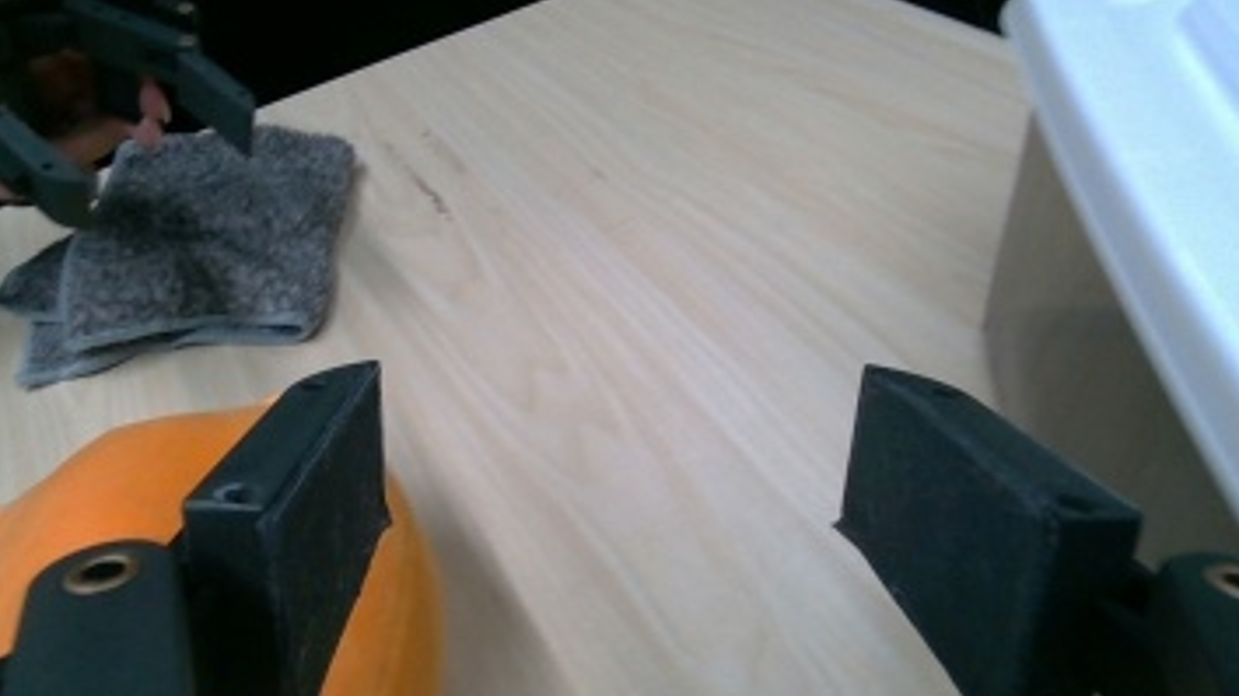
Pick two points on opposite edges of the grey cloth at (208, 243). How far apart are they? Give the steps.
Real size ≈ 16.3 cm
Endpoints: (8, 278), (342, 220)
Apparent size = sqrt((342 - 8)^2 + (278 - 220)^2) = 339 px
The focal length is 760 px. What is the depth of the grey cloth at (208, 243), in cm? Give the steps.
Depth = focal length * real size / apparent size = 760 * 16.3 / 339 = 36.5 cm
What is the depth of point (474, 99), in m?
0.49
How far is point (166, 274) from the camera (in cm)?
34.6
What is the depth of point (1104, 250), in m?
0.16
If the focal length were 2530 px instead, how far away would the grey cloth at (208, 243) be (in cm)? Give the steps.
Depth = focal length * real size / apparent size = 2530 * 16.3 / 339 = 121.6 cm
